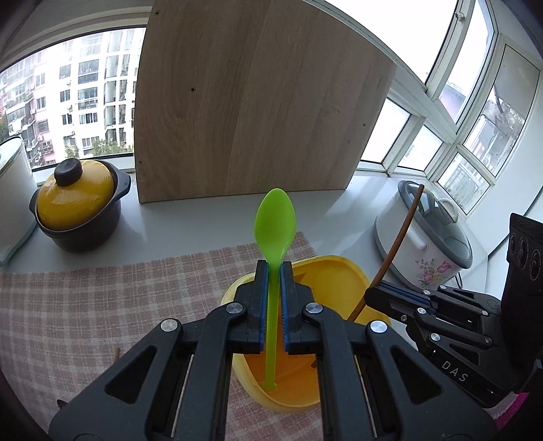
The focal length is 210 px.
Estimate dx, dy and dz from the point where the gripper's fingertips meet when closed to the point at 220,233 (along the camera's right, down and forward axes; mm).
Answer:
(-90, -1, 224)

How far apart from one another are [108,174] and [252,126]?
26.1cm

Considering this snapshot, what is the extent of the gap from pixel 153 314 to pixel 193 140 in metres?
0.274

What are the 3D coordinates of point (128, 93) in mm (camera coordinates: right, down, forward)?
(-290, -243, 292)

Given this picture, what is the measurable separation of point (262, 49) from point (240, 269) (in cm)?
35.6

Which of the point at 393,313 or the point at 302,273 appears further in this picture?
the point at 302,273

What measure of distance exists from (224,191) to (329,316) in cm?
37.5

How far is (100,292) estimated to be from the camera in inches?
7.98

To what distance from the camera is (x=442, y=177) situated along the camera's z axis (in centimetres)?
120.2

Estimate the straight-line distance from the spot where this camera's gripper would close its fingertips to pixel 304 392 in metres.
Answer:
0.169

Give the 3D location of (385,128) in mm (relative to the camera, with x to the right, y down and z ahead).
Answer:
(463, -352, 719)

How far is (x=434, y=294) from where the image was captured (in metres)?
0.121

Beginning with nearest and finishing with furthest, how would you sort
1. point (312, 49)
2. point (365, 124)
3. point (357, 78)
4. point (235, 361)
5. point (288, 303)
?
1. point (288, 303)
2. point (235, 361)
3. point (312, 49)
4. point (357, 78)
5. point (365, 124)

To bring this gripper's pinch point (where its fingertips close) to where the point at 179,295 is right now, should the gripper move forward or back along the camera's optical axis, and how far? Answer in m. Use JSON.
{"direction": "forward", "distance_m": 0.121}

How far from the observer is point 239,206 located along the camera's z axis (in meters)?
0.419

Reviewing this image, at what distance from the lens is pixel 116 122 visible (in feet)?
1.054

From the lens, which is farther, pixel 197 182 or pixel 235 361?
pixel 197 182

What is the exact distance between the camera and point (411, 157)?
100.9cm

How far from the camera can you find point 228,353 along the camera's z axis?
61mm

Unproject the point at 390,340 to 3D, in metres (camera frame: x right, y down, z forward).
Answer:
(0.041, 0.044, 0.055)

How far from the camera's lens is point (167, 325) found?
0.064m

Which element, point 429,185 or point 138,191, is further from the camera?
point 429,185

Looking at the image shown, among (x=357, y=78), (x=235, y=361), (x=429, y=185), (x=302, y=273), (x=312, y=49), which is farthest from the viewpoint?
(x=429, y=185)

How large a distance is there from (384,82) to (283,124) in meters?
0.314

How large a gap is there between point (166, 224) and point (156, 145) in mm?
134

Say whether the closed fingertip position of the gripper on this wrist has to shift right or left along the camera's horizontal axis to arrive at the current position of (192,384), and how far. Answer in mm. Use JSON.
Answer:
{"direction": "left", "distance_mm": 22}

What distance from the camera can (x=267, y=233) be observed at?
0.124 m
